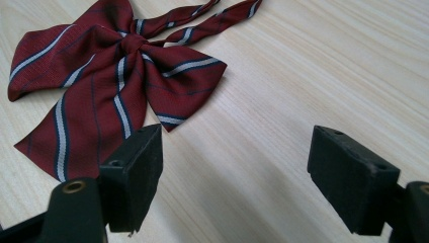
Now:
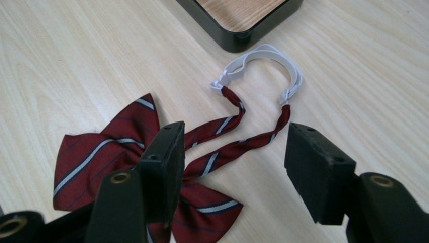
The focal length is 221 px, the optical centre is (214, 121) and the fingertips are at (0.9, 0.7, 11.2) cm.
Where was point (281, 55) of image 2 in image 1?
out of view
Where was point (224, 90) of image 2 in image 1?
out of view
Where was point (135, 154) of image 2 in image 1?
[105, 30]
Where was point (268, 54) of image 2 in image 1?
out of view
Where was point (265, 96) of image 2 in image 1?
out of view
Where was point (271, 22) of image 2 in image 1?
out of view
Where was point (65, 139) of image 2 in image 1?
[27, 35]
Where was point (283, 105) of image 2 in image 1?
out of view
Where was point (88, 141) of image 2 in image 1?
[54, 31]
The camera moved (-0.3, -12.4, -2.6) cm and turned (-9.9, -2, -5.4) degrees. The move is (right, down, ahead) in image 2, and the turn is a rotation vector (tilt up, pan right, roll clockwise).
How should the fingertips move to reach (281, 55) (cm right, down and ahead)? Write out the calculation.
In image 1: out of view, so can't triangulate
Depth ≈ 19.3 cm
Right of the camera = (x − centre x) × depth ÷ focal length = (281 − 214) × 19.3 ÷ 221 = 5.9 cm
Down from the camera = (y − centre y) × depth ÷ focal length = (55 − 121) × 19.3 ÷ 221 = -5.8 cm
Offset = (right, down, depth) − fingertips = (5.9, -5.8, 19.3) − (0.9, 0.7, 11.2) = (5.0, -6.5, 8.1) cm
Between the fingers? no
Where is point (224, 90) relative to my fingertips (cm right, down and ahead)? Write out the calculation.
In image 1: out of view, so can't triangulate
Depth ≈ 18.5 cm
Right of the camera = (x − centre x) × depth ÷ focal length = (224 − 214) × 18.5 ÷ 221 = 0.8 cm
Down from the camera = (y − centre y) × depth ÷ focal length = (90 − 121) × 18.5 ÷ 221 = -2.6 cm
Offset = (right, down, depth) − fingertips = (0.8, -2.6, 18.5) − (0.9, 0.7, 11.2) = (-0.1, -3.3, 7.3) cm
Between the fingers? no
